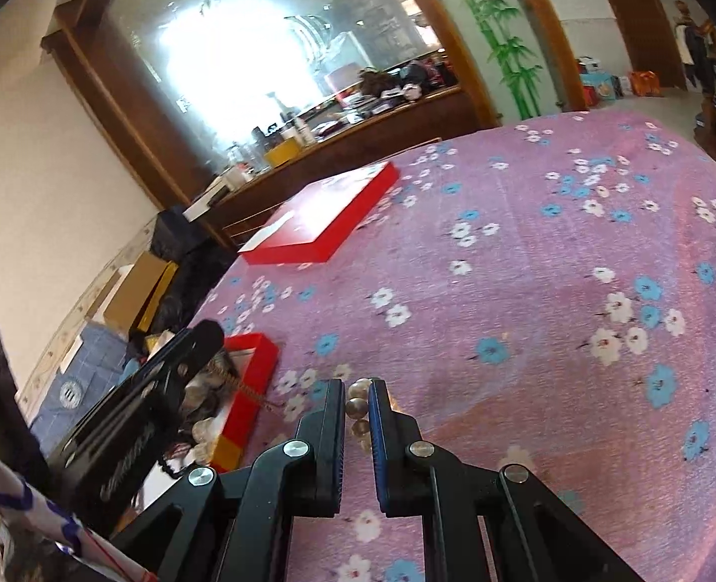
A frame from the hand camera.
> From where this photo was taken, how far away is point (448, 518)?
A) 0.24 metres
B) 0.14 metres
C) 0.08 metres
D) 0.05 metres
D) 0.05 metres
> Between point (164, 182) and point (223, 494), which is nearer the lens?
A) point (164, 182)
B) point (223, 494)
B) point (223, 494)
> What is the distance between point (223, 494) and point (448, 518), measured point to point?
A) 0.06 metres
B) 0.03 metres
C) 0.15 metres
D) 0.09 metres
A) 0.06 metres
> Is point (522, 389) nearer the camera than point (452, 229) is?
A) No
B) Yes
B) Yes
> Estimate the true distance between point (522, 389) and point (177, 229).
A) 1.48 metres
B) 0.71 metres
A) 1.48 metres
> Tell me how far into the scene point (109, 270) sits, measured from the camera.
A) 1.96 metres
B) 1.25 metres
B) 1.25 metres
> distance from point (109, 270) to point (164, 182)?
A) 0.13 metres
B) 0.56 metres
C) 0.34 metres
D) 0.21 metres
B) 0.56 metres
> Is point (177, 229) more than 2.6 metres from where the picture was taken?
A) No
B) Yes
A) No
